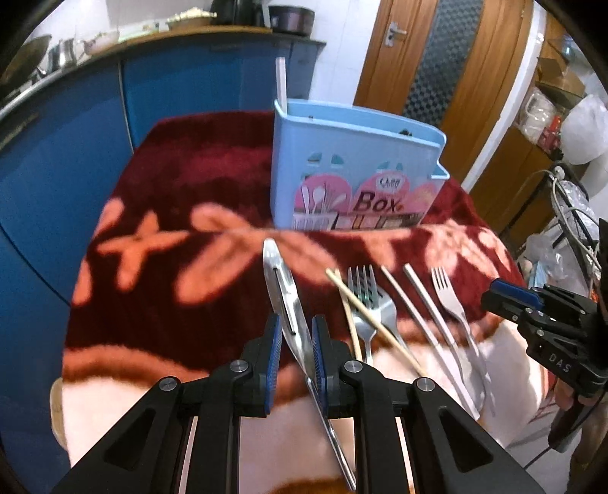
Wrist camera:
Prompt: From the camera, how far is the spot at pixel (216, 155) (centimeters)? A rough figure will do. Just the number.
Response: 28

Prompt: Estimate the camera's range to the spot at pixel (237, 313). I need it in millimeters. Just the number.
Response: 165

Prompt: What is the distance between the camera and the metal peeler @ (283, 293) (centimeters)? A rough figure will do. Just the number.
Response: 17

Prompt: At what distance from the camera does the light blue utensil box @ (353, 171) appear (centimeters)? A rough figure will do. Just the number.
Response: 18

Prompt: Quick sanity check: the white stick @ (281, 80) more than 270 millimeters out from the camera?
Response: No

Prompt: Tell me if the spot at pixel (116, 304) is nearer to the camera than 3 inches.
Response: No

